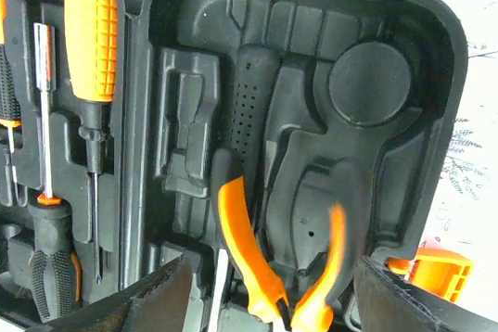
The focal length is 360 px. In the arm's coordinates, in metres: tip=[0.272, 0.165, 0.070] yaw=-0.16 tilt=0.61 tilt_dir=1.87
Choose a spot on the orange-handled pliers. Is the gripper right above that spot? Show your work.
Orange-handled pliers: pixel (312, 319)
Going straight down, the gripper lands at: (297, 228)
Offset right in the image ≈ 0.013 m
Offset up in the image ≈ -0.036 m
Image right, in the arm's axes = (cos(yaw), sin(yaw)) = (cos(-0.16), sin(-0.16)) = (0.987, -0.159)
Image up, in the arm's axes = (-sin(yaw), cos(yaw)) = (0.159, 0.987)
Move = offset right × image right + offset up × image up = 0.013 × (0.987, -0.159) + (-0.036) × (0.159, 0.987) = (0.007, -0.038) m
New position = tip + move = (0.272, 0.165) + (0.007, -0.038) = (0.279, 0.127) m
Length of the move = √(0.007² + (-0.038)²) = 0.039 m
Lined up (within 0.02 m)? 0.039 ≥ 0.02, so no
